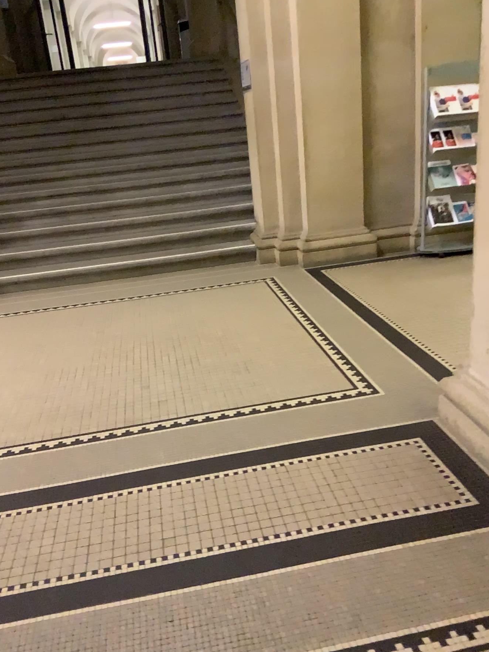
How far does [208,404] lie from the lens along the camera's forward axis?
10.1 feet

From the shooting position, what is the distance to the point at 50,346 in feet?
13.5

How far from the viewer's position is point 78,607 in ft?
6.06

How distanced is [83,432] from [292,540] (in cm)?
131

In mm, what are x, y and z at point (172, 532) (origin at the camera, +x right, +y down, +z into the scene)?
(-260, 747, 2139)

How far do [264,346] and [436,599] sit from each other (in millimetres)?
2147

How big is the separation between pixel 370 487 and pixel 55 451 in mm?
1450

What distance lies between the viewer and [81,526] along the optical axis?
87.3 inches

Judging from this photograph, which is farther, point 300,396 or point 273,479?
point 300,396

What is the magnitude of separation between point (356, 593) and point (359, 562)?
0.13 m

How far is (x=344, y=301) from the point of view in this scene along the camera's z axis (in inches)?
175

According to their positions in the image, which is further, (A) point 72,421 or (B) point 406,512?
(A) point 72,421

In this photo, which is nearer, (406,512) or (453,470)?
(406,512)

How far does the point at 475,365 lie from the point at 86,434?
1.82 meters

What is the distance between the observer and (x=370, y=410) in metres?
2.85

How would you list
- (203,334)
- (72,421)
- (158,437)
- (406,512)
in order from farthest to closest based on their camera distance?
(203,334) > (72,421) > (158,437) > (406,512)

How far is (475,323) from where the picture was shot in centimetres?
240

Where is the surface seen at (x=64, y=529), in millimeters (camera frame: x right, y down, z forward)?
(-677, 764, 2211)

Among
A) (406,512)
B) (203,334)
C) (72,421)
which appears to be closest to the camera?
(406,512)

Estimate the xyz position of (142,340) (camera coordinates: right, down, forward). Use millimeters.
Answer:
(-705, 100, 4052)

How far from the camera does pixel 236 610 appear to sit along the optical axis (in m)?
1.79

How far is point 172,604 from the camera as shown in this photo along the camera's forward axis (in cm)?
183

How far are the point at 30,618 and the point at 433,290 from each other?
11.9 ft
